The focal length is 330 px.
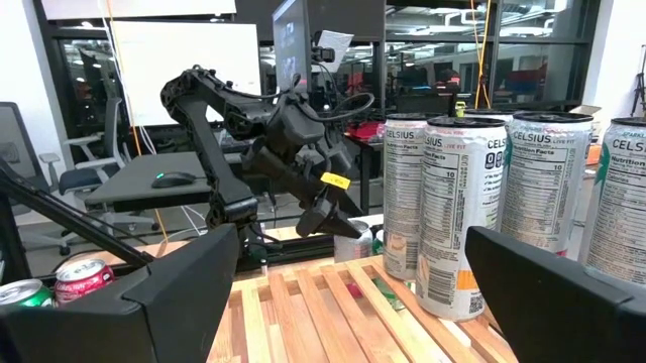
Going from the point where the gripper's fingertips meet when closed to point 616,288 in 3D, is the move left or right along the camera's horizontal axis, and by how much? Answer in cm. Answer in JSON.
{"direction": "right", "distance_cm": 4.7}

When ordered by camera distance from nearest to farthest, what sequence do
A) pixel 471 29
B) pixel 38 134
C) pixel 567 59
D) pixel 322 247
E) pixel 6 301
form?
1. pixel 6 301
2. pixel 322 247
3. pixel 38 134
4. pixel 471 29
5. pixel 567 59

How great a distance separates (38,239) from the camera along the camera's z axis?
260.7 centimetres

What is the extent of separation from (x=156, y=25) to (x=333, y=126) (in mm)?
3075

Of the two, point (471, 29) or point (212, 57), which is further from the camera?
point (471, 29)

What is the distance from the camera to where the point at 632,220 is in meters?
0.208

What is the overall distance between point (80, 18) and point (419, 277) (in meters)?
3.800

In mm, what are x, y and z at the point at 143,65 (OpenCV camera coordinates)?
(-1626, -1020, 2846)

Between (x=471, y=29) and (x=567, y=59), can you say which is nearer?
(x=471, y=29)

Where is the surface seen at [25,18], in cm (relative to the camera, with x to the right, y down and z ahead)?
(-244.0, -130.7, 261.2)

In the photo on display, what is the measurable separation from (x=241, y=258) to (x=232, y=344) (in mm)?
414

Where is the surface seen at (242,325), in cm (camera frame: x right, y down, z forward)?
(-7.1, 11.9, 26.9)

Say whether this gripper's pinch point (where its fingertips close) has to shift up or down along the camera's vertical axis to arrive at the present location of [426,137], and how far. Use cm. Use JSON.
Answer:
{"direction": "up", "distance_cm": 5.1}

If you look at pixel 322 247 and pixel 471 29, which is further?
pixel 471 29

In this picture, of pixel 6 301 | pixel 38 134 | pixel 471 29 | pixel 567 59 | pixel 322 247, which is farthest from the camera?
pixel 567 59

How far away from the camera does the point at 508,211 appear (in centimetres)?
27.7

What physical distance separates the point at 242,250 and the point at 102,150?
109.92 inches

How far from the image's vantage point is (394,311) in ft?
0.912

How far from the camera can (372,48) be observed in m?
3.412

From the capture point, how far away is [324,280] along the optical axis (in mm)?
329

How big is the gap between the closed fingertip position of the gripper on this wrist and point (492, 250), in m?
0.039

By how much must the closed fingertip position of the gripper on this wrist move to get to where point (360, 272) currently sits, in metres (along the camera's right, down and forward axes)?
(0.022, 0.075, 0.226)

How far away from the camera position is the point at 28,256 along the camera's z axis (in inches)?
97.18

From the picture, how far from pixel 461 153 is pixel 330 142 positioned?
11.62 inches

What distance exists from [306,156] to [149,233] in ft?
9.076

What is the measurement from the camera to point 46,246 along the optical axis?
2.631 metres

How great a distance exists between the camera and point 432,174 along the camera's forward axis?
0.240 m
